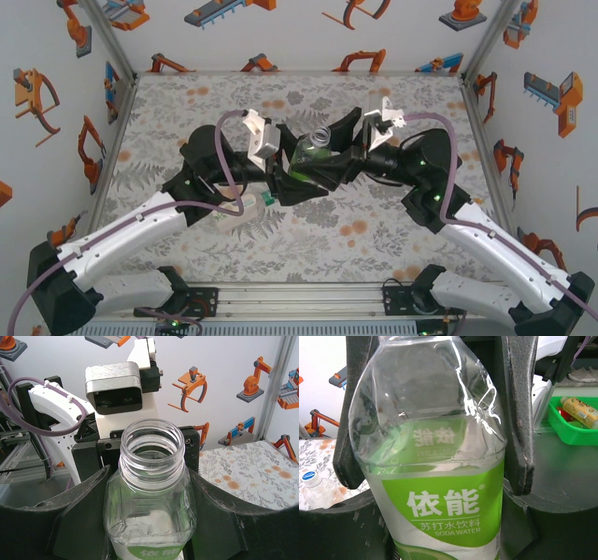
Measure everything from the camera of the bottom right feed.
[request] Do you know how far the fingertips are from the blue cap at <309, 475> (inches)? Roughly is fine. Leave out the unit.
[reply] 15
